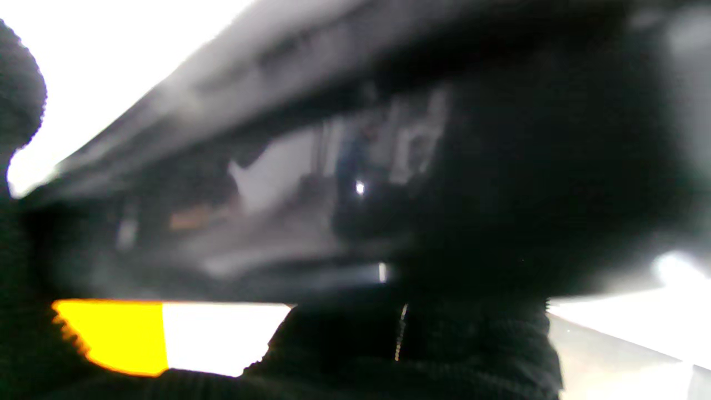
depth of point (672, 381): 14.0 inches
point (688, 351)-point (585, 334) closer to camera: point (688, 351)
estimated depth of point (617, 380): 14.8 inches
point (675, 341) camera distance: 11.5 inches
point (641, 323) distance to camera: 11.4 inches
range to point (650, 378): 14.4 inches
